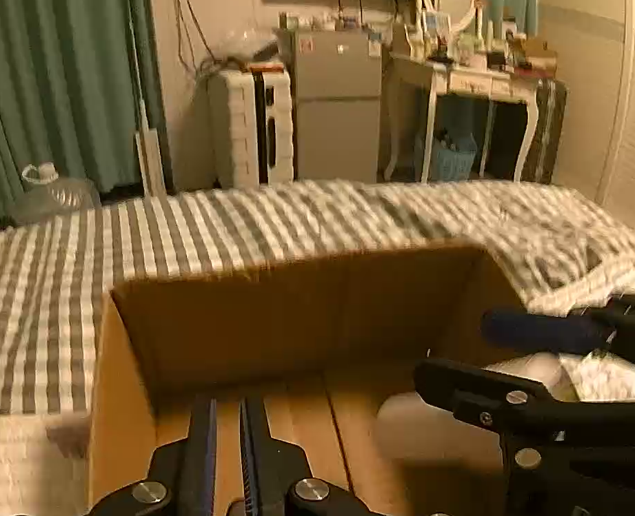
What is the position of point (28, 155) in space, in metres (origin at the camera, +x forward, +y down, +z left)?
(1.683, -0.548, 1.368)

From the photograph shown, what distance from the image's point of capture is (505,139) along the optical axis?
7.309ft

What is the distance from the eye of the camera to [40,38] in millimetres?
1434

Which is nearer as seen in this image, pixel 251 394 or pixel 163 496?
pixel 163 496

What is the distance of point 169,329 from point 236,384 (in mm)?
73

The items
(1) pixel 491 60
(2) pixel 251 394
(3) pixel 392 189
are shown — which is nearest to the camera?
(2) pixel 251 394

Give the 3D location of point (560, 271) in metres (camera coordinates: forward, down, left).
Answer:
(0.375, 0.007, -0.246)

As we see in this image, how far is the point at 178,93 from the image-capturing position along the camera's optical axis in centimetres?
181.5

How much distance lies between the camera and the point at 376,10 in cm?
186.8

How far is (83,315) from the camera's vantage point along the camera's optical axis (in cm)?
28.8

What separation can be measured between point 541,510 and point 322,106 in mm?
1749

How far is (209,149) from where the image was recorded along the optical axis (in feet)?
6.593

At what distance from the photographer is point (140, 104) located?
71.23 inches

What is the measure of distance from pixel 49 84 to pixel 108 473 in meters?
2.032

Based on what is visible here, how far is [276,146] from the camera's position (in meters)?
1.683

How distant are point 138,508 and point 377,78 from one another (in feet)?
6.198

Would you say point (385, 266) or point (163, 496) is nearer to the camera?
point (163, 496)

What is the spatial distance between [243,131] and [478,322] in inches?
58.67

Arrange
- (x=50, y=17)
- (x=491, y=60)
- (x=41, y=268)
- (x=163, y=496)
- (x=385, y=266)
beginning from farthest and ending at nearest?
(x=491, y=60), (x=50, y=17), (x=41, y=268), (x=385, y=266), (x=163, y=496)

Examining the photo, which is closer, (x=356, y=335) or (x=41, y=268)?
(x=356, y=335)

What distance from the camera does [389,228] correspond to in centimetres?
43.1

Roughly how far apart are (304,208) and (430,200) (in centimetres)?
18.0

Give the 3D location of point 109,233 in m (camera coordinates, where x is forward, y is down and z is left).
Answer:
(0.377, -0.027, 0.199)
